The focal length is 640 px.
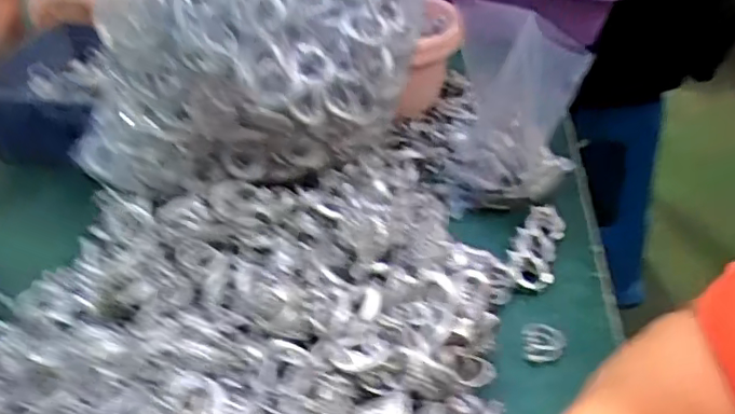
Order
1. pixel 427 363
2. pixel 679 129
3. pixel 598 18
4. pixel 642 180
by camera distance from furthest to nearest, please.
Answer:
pixel 679 129, pixel 642 180, pixel 598 18, pixel 427 363

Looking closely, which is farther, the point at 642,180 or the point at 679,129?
the point at 679,129

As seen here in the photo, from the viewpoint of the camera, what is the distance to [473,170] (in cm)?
53.1

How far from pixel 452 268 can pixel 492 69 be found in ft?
1.029

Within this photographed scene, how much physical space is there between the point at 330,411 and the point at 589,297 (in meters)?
0.231

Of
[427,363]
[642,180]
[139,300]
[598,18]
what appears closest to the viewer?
[427,363]

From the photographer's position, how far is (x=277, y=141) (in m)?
0.420

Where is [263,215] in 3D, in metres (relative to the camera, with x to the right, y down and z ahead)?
(-0.066, 0.005, 0.411)

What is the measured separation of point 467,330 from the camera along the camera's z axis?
35.5cm

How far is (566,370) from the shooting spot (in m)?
0.394

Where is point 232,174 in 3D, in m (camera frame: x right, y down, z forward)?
(-0.091, -0.022, 0.438)

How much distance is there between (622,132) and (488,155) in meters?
0.792

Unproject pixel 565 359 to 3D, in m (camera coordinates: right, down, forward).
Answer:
(0.126, 0.097, 0.399)

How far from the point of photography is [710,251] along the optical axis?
171.7 cm

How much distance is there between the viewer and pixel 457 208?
0.516 m

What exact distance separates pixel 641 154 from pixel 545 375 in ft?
3.284

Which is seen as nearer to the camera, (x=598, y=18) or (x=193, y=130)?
(x=193, y=130)

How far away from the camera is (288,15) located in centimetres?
39.9

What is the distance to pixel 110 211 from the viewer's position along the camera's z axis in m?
0.456

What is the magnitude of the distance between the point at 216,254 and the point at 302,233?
2.20 inches

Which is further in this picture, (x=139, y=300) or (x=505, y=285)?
(x=505, y=285)

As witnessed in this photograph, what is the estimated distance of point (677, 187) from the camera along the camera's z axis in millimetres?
1636

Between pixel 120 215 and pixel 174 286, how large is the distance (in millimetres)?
82
